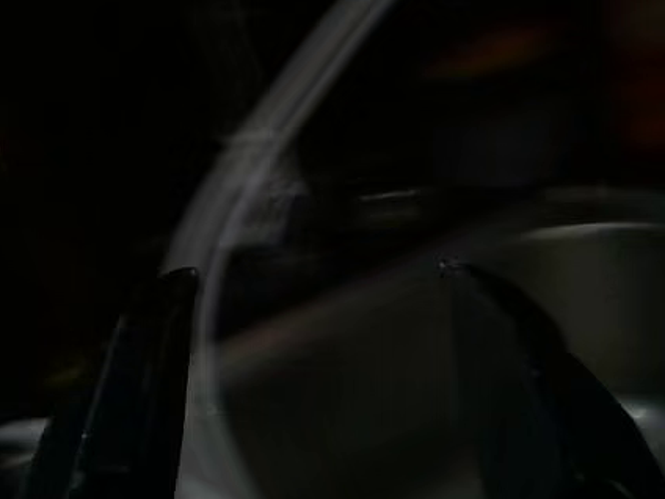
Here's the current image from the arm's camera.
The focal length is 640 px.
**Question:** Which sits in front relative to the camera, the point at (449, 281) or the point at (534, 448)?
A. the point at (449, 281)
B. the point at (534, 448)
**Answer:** B

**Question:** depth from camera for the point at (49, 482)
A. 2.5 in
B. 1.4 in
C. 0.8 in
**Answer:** A

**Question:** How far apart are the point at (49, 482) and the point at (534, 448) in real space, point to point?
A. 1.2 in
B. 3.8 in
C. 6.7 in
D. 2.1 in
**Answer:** D

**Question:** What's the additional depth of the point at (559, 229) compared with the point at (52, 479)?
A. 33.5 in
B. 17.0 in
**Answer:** B

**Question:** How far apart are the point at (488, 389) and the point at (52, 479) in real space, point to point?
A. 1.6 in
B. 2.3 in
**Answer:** B

